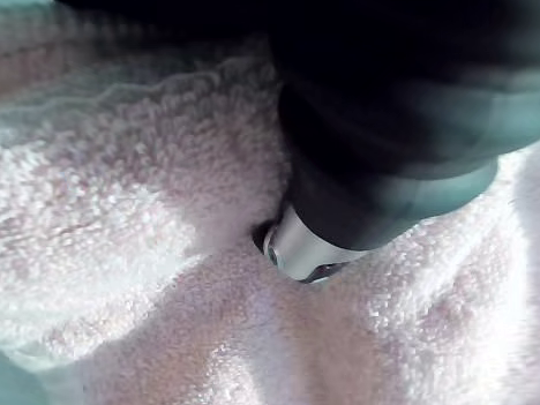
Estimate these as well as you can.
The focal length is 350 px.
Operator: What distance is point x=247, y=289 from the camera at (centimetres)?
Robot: 11.5
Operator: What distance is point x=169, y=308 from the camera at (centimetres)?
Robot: 11.3
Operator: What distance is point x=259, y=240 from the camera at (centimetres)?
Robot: 11.1
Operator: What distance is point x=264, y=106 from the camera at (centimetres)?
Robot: 9.3
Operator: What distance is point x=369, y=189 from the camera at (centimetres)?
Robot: 6.9
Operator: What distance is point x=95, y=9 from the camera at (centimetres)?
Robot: 9.9
